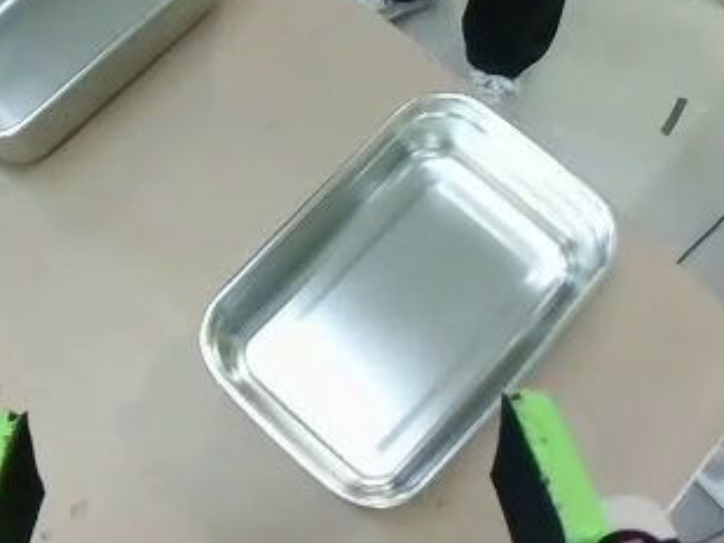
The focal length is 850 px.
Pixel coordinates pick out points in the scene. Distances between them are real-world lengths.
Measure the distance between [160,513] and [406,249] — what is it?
18.6 centimetres

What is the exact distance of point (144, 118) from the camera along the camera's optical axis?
464 millimetres

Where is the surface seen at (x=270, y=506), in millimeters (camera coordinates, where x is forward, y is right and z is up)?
(411, -43, -118)

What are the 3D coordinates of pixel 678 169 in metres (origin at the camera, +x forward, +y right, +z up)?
(1.457, 0.577, 0.172)

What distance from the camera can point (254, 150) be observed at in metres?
0.462

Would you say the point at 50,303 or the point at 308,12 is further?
the point at 308,12

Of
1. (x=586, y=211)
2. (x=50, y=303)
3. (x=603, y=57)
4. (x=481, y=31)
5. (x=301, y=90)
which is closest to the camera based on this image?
(x=586, y=211)

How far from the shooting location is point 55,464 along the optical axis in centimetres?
41.0

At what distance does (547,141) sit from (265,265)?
115.0 cm

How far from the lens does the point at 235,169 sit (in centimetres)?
45.8

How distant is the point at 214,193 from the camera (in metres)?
0.454

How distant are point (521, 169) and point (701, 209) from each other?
1147 millimetres

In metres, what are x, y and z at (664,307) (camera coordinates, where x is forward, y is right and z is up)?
(0.447, 0.167, -0.022)

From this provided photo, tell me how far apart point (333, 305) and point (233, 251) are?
6.1 centimetres

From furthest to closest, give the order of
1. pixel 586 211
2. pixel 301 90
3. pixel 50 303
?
pixel 301 90 → pixel 50 303 → pixel 586 211

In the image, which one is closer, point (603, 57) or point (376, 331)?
point (376, 331)

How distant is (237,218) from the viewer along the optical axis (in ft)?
1.479

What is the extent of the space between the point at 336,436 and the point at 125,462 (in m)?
0.108

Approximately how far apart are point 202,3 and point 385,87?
11.6 cm

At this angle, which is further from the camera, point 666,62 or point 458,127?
point 666,62

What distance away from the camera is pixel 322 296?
43.8 centimetres

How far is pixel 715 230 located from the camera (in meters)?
1.429

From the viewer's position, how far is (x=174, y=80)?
471mm
